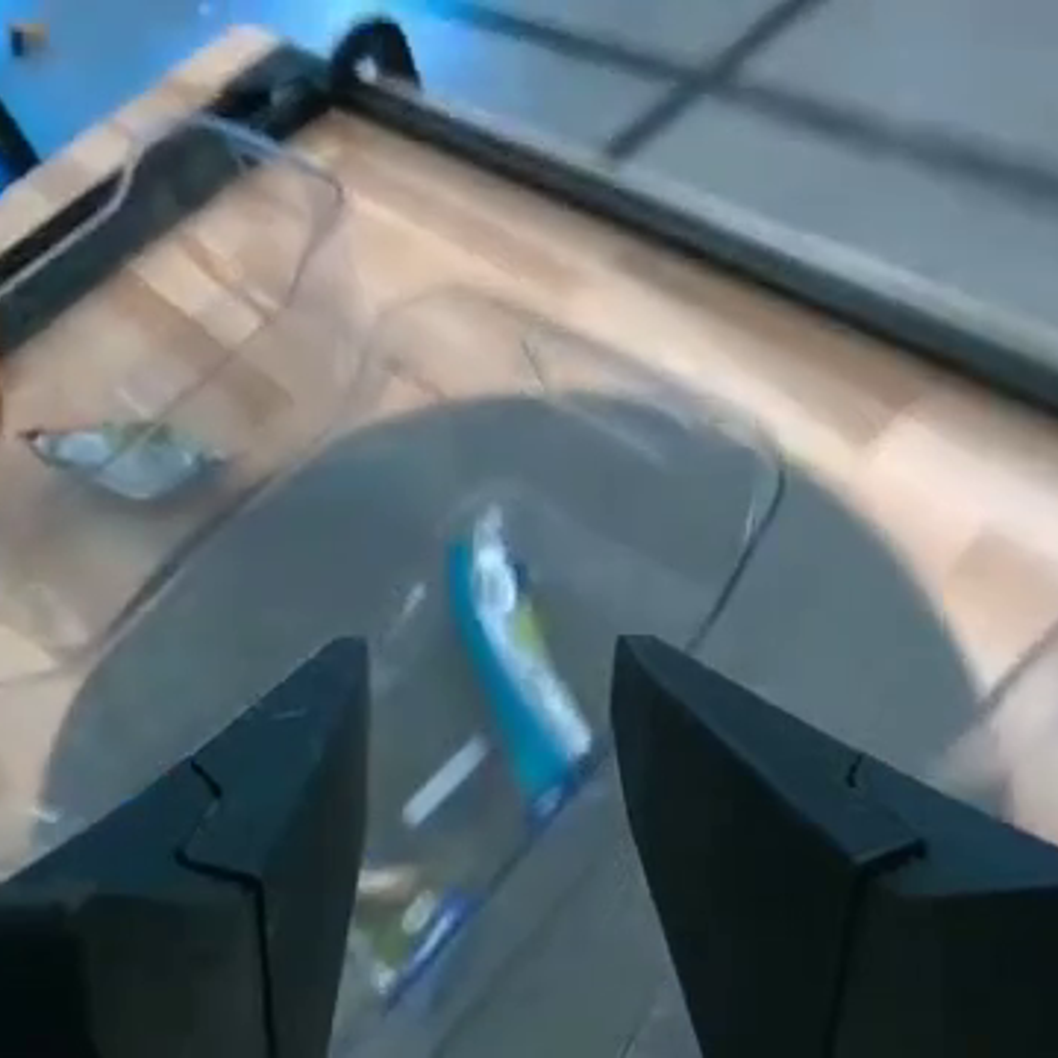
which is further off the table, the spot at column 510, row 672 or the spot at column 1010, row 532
spot at column 510, row 672
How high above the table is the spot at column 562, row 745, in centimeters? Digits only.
3
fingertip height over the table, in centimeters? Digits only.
25
